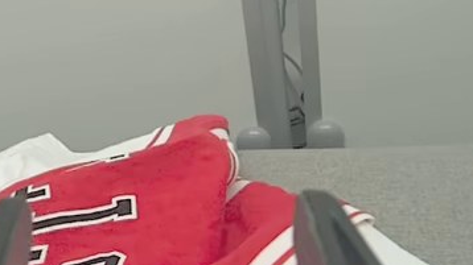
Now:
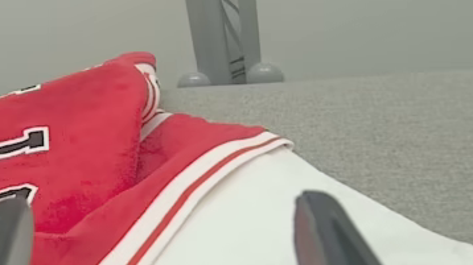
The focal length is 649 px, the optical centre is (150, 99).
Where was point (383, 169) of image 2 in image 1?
[468, 249]
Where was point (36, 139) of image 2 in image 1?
[124, 207]
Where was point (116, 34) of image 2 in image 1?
[179, 86]
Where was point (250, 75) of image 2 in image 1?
[311, 131]
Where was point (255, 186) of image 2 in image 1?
hidden
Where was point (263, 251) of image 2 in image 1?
out of view
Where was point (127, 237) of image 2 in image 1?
out of view
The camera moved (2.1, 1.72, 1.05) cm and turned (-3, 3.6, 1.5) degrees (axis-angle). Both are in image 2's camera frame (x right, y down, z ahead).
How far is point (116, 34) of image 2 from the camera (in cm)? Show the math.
Same point in image 1: (179, 86)
Lens distortion: small
Corrected for the turn = (179, 86) rotated by (3, -3.6, -1.5) degrees = (137, 52)
Parallax in x = 137 - 116 = 21 px
Pixels from centre = 137 - 150 = -13 px
Depth = (focal length × move right - pixels from centre × move ahead) / parallax = (649 × 2.1 - (-13) × 1.05) / 21 = (1362.9 - (-13.65)) / 21 = 1376.55 / 21 = 65.5 cm
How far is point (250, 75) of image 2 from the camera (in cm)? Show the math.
Same point in image 1: (311, 131)
Lens distortion: small
Corrected for the turn = (311, 131) rotated by (3, -3.6, -1.5) degrees = (269, 93)
Parallax in x = 269 - 250 = 19 px
Pixels from centre = 269 - 150 = 119 px
Depth = (focal length × move right - pixels from centre × move ahead) / parallax = (649 × 2.1 - 119 × 1.05) / 19 = (1362.9 - 124.95) / 19 = 1237.95 / 19 = 65.2 cm
